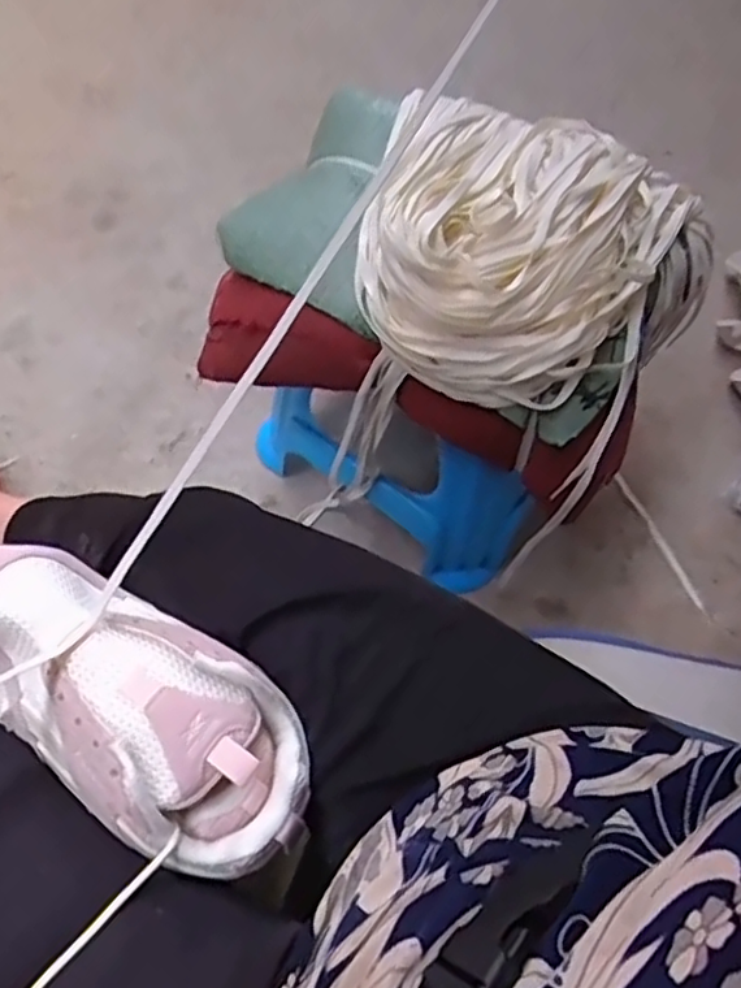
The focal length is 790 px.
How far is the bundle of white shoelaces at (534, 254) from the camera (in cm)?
64.2
